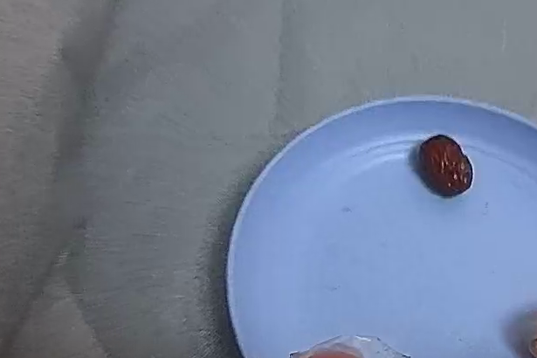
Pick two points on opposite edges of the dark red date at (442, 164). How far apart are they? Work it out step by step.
Real span ≈ 3.2 cm
Endpoints: (425, 140), (463, 192)
Span in the image = √((463 − 425)² + (192 − 140)²) = 64 px
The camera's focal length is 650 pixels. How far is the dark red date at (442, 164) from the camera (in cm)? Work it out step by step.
Distance from the camera = focal length × real span / span in the image = 650 × 3.2 / 64 = 32.5 cm
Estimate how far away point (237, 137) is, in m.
0.337
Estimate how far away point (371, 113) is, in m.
0.321
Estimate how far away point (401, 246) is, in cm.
30.6
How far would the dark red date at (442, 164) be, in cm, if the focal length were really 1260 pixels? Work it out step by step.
Distance from the camera = focal length × real span / span in the image = 1260 × 3.2 / 64 = 63.0 cm
